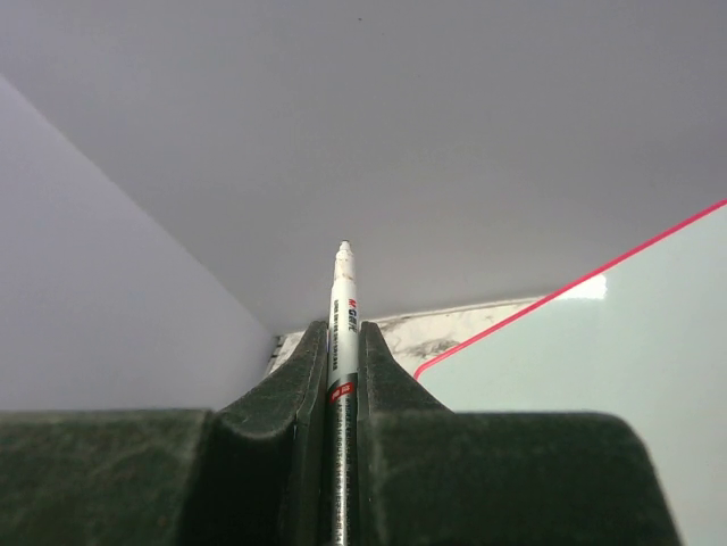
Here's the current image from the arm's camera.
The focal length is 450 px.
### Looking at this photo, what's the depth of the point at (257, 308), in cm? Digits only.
102.0

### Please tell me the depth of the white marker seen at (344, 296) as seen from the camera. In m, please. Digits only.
0.153

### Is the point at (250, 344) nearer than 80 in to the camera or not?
Yes.

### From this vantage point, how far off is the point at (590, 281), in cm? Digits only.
48.9

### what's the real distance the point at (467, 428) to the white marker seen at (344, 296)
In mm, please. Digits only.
119

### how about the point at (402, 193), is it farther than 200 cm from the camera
No.

